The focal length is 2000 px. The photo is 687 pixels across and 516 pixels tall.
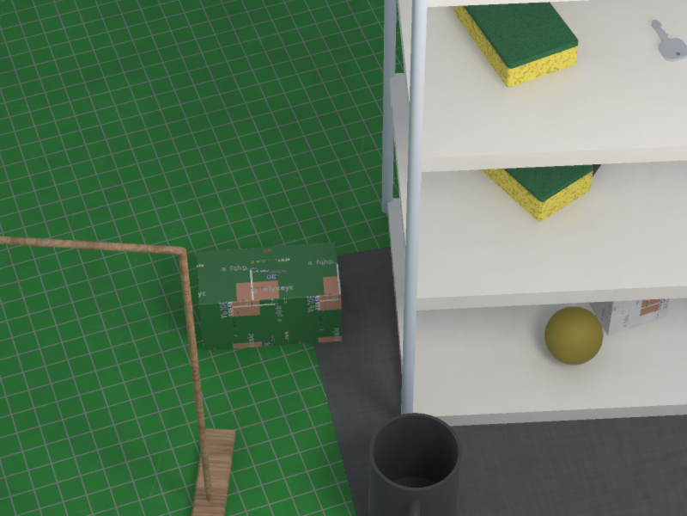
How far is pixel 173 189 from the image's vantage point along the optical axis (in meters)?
2.13

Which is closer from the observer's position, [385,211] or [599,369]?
[599,369]

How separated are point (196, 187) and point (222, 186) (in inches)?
1.11

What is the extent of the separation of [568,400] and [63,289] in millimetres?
526

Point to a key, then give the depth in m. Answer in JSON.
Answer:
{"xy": [670, 45], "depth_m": 1.701}

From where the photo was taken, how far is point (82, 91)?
7.272ft

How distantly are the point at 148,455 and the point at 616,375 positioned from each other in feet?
1.51

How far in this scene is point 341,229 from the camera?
2090mm

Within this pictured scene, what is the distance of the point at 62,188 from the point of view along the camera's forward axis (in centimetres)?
212.7

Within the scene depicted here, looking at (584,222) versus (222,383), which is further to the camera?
(222,383)

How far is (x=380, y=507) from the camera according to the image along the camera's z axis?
1.81 m

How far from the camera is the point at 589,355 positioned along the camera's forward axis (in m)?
1.92

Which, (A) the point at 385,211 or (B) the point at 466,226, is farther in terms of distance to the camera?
(A) the point at 385,211

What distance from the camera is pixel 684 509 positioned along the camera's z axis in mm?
1871

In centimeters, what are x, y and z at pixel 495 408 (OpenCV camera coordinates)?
(14.6, 14.5, 192.2)

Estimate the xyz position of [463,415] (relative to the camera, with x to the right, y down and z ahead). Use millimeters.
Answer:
(115, 151, 1919)

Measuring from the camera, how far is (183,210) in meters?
2.11

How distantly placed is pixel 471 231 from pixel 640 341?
255 millimetres
